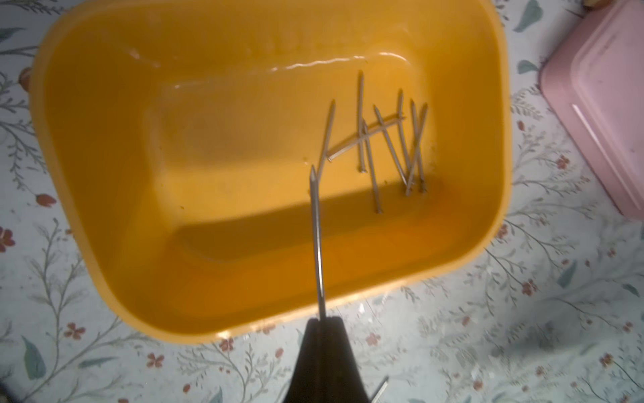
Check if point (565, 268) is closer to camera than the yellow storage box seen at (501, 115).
No.

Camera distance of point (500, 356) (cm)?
Roughly 24.8 cm.

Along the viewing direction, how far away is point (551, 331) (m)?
Roughly 0.254 m.

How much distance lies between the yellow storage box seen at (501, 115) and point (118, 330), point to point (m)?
Roughly 0.310 m.

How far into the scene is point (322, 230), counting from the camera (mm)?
Roughly 191 mm.

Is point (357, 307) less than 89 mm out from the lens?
No.

